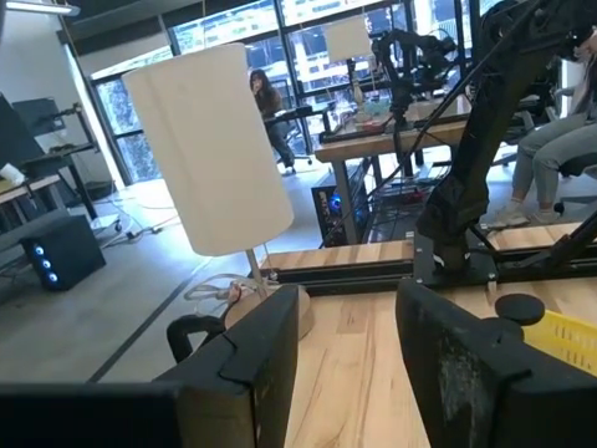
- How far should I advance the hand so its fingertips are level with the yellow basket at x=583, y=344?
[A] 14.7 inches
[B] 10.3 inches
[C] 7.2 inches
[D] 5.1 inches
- B
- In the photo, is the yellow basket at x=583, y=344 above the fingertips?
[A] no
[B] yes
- A
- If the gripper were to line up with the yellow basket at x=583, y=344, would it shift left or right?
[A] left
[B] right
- B
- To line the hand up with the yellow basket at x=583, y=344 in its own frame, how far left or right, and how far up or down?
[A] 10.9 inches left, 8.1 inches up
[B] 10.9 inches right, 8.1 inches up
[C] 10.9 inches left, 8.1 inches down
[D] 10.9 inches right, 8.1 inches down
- D
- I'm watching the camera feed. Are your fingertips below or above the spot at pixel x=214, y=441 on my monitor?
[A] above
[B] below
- A
